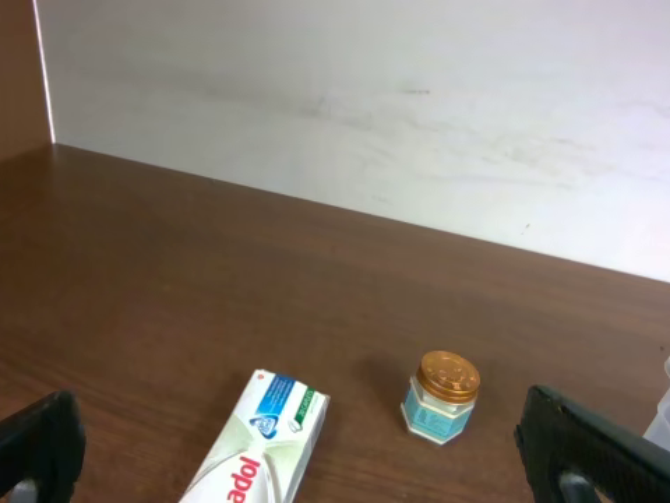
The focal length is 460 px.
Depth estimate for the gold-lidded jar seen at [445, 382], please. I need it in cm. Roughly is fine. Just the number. 29
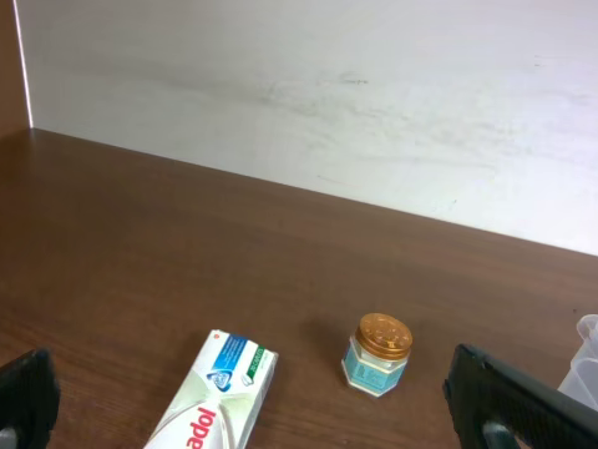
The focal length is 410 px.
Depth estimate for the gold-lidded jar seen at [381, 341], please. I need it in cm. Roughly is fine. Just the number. 29
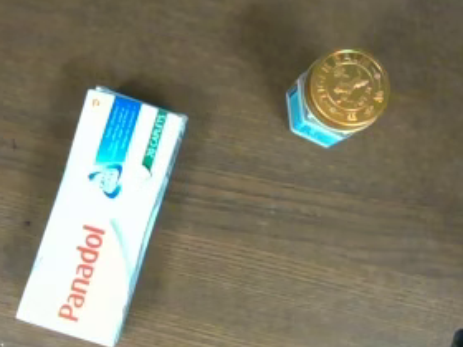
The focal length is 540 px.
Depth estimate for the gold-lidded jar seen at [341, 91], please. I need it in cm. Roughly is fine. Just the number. 26
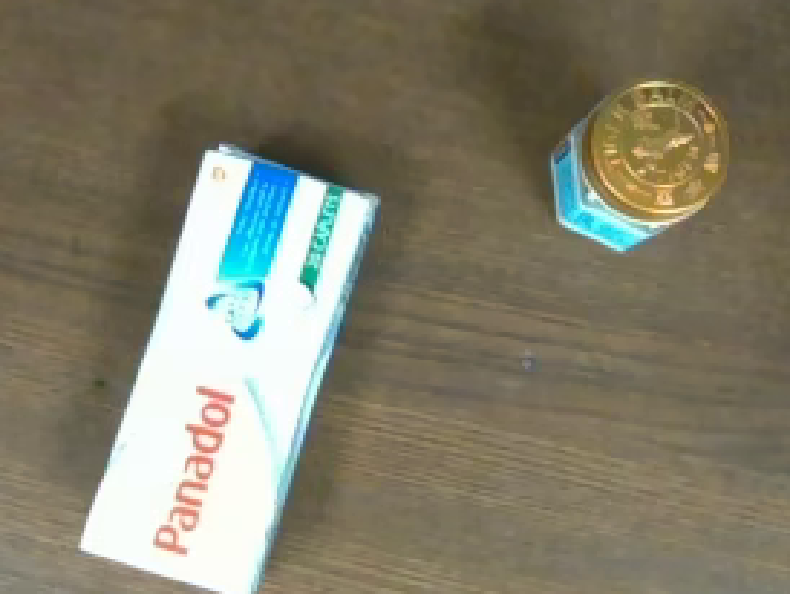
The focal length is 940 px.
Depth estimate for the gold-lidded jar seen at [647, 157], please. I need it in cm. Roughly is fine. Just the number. 26
